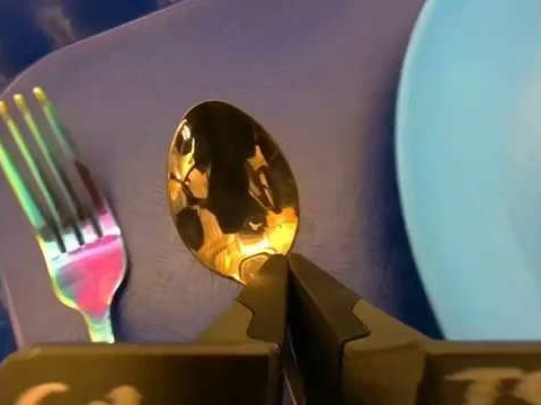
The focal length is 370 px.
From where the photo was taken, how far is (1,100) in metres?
0.126

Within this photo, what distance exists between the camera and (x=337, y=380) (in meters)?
0.063

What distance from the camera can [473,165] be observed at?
118 mm

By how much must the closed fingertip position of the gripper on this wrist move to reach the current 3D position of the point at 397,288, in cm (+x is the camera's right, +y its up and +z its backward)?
(3.7, -0.7, -0.9)

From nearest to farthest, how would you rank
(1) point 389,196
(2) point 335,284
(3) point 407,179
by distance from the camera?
1. (2) point 335,284
2. (3) point 407,179
3. (1) point 389,196

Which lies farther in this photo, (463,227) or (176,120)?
(176,120)

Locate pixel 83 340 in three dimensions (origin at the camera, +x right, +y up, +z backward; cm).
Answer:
(-5.8, -4.3, -11.0)

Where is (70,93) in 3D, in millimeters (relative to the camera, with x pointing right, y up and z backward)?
(-77, 42, -135)

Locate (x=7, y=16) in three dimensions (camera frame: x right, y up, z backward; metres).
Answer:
(-0.090, 0.064, -0.119)

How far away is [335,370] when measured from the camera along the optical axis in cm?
6.4

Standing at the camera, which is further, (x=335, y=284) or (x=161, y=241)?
(x=161, y=241)

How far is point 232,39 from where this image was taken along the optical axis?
145 millimetres

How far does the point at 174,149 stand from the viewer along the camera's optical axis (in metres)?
0.120

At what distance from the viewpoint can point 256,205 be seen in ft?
0.382

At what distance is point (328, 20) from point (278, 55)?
26mm

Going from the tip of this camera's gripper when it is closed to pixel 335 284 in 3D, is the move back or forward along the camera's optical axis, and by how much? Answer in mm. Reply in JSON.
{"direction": "back", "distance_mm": 26}

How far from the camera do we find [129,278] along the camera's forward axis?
115 mm

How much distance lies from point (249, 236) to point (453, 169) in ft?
0.216

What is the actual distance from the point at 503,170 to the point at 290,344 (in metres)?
0.089

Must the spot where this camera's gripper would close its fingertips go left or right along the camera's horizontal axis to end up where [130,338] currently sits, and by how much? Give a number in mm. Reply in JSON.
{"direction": "left", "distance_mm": 48}

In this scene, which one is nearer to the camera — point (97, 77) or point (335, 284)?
point (335, 284)

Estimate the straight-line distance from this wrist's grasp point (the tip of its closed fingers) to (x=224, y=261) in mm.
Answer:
18

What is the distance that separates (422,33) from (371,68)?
27mm

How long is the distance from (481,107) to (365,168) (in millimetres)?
41

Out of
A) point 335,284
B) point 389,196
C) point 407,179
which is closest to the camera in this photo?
point 335,284

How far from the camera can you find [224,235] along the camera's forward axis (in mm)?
114
